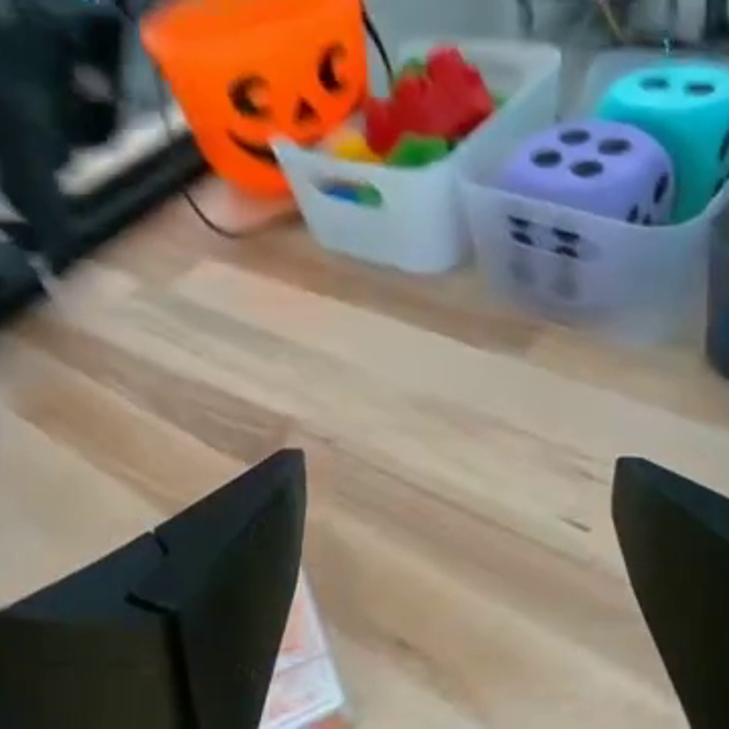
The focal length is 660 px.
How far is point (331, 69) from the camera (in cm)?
49.3
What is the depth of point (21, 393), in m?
0.428
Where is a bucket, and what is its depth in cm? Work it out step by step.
Position in the image: (262, 59)
Edges: (177, 97), (361, 97)
Span in pixels = 361 - 177 = 184 px
Physical span ~ 14.1 cm
Distance from the camera = focal length * physical span / span in pixels = 660 * 14.1 / 184 = 50.6 cm
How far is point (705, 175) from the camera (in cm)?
37.7
